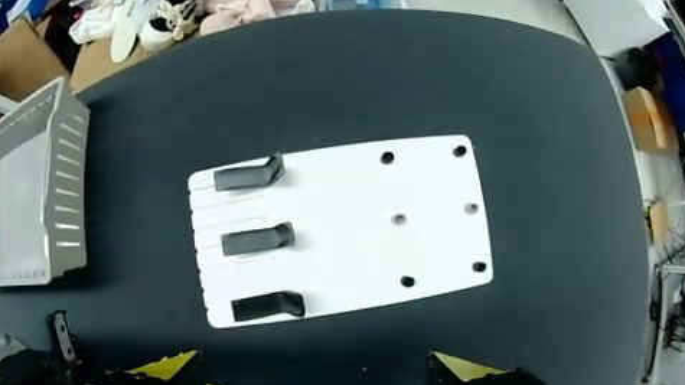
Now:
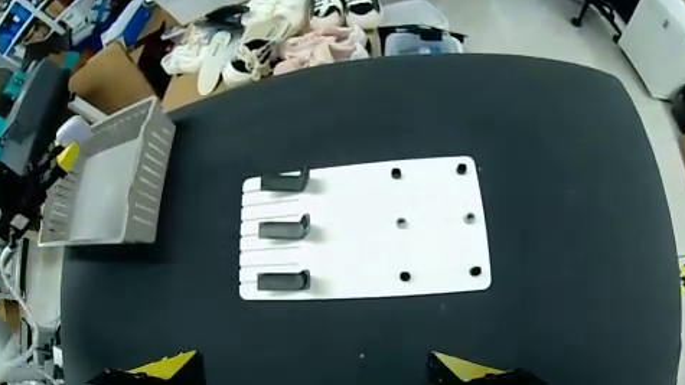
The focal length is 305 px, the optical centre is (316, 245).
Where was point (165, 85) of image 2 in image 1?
[73, 58]
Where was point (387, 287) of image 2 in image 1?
[388, 295]
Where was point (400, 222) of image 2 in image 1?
[397, 219]
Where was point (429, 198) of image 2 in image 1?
[426, 186]
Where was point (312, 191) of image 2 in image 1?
[283, 184]
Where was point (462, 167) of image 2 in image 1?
[460, 150]
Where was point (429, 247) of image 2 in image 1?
[430, 245]
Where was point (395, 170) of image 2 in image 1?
[387, 154]
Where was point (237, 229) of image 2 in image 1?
[190, 242]
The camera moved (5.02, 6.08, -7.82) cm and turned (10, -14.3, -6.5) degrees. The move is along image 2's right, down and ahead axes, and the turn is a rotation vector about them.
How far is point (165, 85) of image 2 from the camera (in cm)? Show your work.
In image 1: (73, 58)
Lens distortion: too large to triangulate
Depth ≈ 131.7 cm
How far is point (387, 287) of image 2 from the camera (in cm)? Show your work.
In image 1: (388, 295)
Lens distortion: small
With the camera's turn undone = (388, 295) rotated by (-10, 14.3, 6.5) degrees = (471, 374)
Disparity in y = 374 - 287 = 87 px
Pixels from centre = 374 - 245 = 129 px
Depth = (focal length × move down - pixels from centre × move ahead) / disparity = (305 × 6.08 - 129 × (-7.82)) / 87 = (1854.4 - (-1008.78)) / 87 = 2863.18 / 87 = 32.9 cm
